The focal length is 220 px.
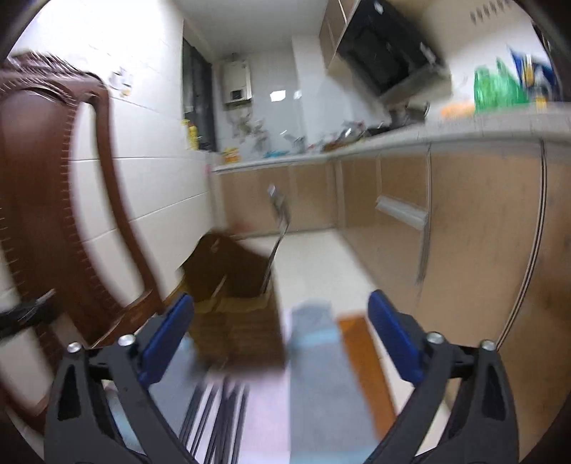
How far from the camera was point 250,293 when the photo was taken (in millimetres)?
309

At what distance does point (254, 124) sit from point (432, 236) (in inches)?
94.88

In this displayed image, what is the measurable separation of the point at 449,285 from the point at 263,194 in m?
1.916

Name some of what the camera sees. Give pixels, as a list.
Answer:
- holder [232, 303]
- chopsticks [217, 418]

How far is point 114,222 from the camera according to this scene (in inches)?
12.76

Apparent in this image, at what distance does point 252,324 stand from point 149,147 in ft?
3.831

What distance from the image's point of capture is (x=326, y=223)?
2.262 meters

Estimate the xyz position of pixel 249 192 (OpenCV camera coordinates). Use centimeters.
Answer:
(-32.6, -40.1, 219.3)

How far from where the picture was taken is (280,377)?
0.262 meters

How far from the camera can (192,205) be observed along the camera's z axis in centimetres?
152.4

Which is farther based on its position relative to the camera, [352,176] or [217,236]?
[352,176]

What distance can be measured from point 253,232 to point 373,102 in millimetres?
1855

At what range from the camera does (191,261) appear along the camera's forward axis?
0.301 meters

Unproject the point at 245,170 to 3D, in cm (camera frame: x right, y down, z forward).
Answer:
(-36.6, -61.5, 212.8)

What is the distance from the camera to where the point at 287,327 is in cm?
36.9

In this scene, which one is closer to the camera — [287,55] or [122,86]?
[122,86]

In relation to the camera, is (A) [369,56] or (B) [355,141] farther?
(B) [355,141]

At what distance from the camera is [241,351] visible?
0.921 ft
